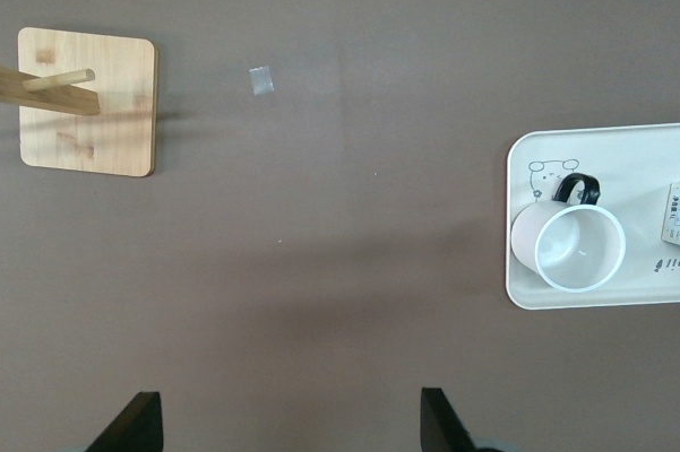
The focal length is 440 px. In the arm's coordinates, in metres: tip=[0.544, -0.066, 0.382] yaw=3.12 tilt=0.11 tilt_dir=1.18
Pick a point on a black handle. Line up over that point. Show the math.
Black handle: pixel (591, 194)
Spot straight below the gripper: (325, 224)
Offset right in the picture ~ 0.281 m
Offset up in the picture ~ 0.040 m
Picture right, in the arm's axes = (cos(yaw), sin(yaw)) = (cos(3.12), sin(3.12)) = (-1.000, 0.022)
Picture up, in the arm's axes = (-sin(yaw), cos(yaw)) = (-0.022, -1.000)
Move = offset right * picture right + offset up * picture up = 0.281 * (-1.000, 0.022) + 0.040 * (-0.022, -1.000) = (-0.282, -0.034) m
New position = tip + move = (0.544, -0.066) + (-0.282, -0.034) = (0.262, -0.100) m
Distance to move = sqrt((-0.282)**2 + (-0.034)**2) = 0.284 m
Lined up before the move (within 0.02 m)? 0.284 >= 0.02, so no
